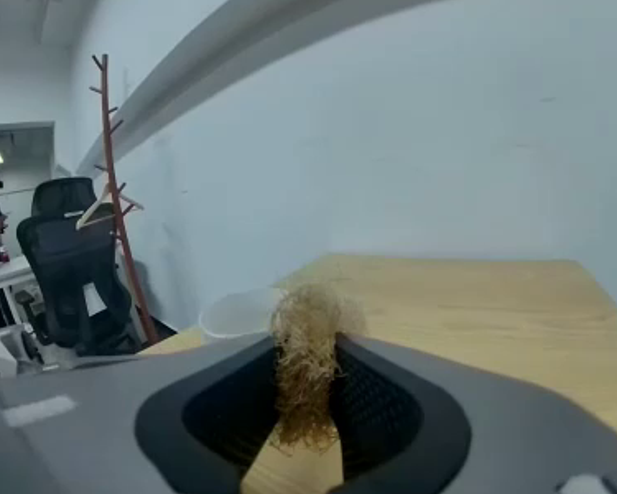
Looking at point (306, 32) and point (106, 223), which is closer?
point (306, 32)

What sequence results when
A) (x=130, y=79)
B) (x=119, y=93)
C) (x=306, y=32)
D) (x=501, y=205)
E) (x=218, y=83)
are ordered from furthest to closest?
(x=119, y=93) > (x=130, y=79) > (x=218, y=83) > (x=306, y=32) > (x=501, y=205)

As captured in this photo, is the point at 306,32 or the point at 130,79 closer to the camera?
the point at 306,32

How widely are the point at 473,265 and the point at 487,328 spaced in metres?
0.215

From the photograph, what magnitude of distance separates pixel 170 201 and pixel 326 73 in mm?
945

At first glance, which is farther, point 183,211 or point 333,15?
point 183,211

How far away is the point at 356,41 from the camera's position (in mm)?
456

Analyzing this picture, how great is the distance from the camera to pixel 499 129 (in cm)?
37.5

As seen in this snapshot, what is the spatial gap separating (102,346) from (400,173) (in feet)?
4.876

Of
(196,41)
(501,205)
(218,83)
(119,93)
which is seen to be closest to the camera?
(501,205)

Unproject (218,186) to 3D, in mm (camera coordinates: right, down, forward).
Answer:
(-336, -217, 864)

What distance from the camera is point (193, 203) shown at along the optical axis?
98.2 cm

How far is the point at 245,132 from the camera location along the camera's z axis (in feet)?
2.355

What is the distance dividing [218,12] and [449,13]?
585mm

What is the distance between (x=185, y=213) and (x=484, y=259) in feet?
3.649

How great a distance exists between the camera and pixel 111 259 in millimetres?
1066

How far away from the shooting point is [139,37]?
70.0 centimetres

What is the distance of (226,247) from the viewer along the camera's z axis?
36.98 inches

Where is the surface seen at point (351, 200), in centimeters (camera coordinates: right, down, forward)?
(10.7, -11.6, 60.1)

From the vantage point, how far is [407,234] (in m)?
0.552

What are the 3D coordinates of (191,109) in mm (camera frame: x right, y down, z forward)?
(-469, -532, 832)

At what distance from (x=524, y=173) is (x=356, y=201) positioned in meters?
0.374

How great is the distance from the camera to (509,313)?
0.965 feet
